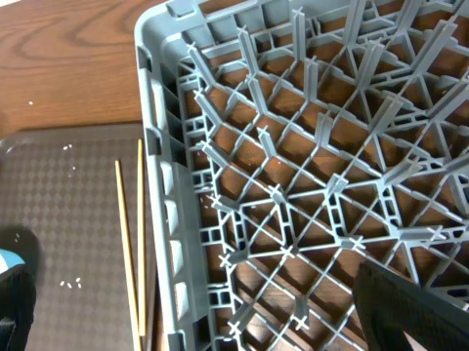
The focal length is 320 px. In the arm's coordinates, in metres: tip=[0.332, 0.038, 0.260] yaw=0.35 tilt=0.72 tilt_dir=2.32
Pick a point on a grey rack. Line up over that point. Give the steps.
Grey rack: at (454, 151)
Going straight down, the gripper lands at: (276, 260)
Error right in the image ≈ 0.172 m
Error up in the image ≈ 0.103 m
Image right, in the arm's axes = (cos(yaw), sin(yaw)) = (cos(0.35), sin(0.35)) = (0.939, 0.343)
Image up, in the arm's axes = (-sin(yaw), cos(yaw)) = (-0.343, 0.939)
Move = error right * image right + error up * image up = 0.172 * (0.939, 0.343) + 0.103 * (-0.343, 0.939) = (0.126, 0.156) m
New position = tip + move = (0.332, 0.038) + (0.126, 0.156) = (0.458, 0.194) m
Distance to move = sqrt(0.126^2 + 0.156^2) = 0.201 m
Already lined up (within 0.02 m)? 0.201 >= 0.02, so no
